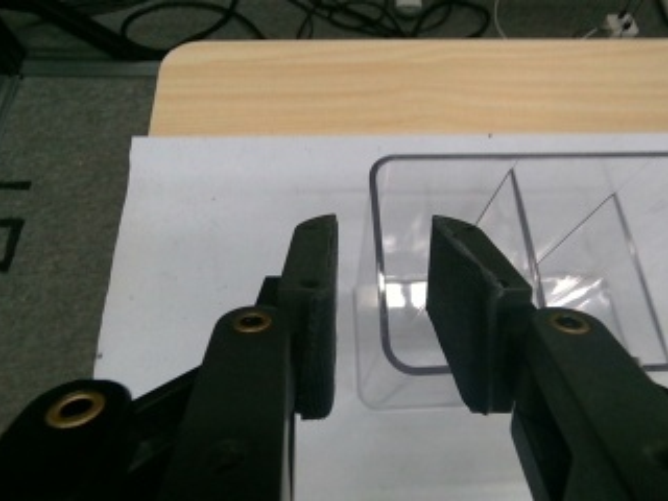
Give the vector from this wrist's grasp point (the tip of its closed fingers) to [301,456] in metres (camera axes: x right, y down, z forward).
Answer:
(-0.028, 0.085, 0.082)

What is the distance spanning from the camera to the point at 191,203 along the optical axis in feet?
0.80

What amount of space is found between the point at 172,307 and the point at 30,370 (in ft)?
2.55

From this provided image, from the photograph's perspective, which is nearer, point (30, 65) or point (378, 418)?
point (378, 418)

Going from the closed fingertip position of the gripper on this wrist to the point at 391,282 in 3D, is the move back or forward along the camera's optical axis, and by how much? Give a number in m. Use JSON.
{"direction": "forward", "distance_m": 0.114}

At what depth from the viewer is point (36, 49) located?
114.2 centimetres

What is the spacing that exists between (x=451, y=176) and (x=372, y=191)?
3.5 cm

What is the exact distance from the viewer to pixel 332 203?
0.24m

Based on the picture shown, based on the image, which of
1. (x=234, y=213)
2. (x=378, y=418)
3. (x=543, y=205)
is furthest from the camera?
(x=234, y=213)

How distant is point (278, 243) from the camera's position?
0.766 feet

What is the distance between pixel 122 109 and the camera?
1.07 meters

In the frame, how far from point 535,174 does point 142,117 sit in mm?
1087

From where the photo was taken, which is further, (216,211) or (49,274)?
(49,274)

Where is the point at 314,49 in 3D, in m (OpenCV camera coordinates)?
(-0.013, -0.141, 0.317)

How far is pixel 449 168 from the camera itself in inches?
5.27

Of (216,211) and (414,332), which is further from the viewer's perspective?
(216,211)

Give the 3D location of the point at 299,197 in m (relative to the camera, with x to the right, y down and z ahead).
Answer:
(-0.018, -0.029, 0.245)

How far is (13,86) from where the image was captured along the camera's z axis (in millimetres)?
1094

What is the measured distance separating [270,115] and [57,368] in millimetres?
752

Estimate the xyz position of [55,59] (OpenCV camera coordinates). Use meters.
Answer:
(-0.679, -0.467, 1.128)

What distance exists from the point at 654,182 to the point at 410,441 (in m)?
0.14

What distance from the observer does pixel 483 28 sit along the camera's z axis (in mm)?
1181

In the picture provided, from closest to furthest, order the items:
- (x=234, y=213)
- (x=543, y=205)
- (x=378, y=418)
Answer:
1. (x=543, y=205)
2. (x=378, y=418)
3. (x=234, y=213)

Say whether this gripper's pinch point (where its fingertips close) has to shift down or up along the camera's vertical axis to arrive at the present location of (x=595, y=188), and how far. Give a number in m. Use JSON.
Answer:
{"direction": "up", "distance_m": 0.023}

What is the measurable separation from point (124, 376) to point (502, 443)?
170 mm

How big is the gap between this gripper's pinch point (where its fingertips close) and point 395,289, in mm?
115

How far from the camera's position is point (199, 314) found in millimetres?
218
